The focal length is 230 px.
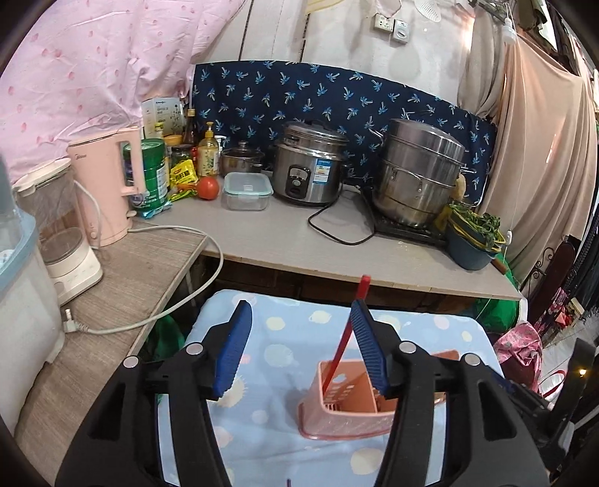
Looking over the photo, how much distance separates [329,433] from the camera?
0.728 feet

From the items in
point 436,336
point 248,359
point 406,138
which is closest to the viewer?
point 248,359

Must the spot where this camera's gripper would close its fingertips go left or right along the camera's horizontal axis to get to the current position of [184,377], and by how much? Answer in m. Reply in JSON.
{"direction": "left", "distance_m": 0.038}

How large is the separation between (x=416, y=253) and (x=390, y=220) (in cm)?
13.8

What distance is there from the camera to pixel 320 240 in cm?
61.0

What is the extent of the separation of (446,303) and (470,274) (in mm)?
157

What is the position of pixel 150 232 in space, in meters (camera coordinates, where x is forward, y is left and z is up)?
(0.460, 0.353, 0.025)

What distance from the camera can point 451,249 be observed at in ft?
2.170

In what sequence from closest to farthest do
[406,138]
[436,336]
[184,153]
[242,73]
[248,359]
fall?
[248,359], [436,336], [406,138], [184,153], [242,73]

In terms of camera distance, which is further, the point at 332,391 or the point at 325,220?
the point at 325,220

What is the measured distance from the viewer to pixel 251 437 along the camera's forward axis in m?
0.225

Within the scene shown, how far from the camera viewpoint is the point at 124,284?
318 mm

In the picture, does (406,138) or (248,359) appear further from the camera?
(406,138)

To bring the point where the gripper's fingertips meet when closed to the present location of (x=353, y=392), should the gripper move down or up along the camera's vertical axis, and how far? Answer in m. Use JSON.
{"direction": "down", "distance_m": 0.158}

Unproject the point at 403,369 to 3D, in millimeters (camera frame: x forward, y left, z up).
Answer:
(66, -36, -44)

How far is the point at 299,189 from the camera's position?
0.713 m

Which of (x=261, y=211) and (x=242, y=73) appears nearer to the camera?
(x=261, y=211)

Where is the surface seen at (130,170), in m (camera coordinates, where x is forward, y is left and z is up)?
(0.403, 0.389, 0.167)

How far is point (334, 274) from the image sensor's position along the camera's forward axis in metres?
0.506

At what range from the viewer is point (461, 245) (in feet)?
1.990

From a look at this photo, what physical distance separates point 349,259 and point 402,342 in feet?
1.617

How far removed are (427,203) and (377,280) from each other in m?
0.316

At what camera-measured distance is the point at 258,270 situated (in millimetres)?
543

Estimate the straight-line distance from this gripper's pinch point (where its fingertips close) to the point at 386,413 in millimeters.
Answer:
155

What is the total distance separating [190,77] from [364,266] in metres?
1.041

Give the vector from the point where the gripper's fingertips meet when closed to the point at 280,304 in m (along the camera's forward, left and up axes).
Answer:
(0.322, 0.040, -0.089)

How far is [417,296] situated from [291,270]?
1.552ft
